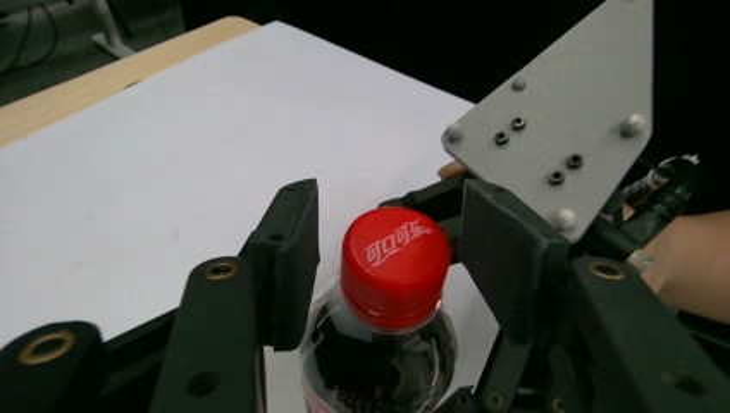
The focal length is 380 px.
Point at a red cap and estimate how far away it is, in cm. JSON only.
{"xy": [396, 250], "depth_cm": 10.8}
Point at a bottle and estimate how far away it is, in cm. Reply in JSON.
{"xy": [379, 343], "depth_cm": 12.3}
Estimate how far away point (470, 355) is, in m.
0.300
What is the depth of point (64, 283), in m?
0.293
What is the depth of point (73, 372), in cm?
5.2
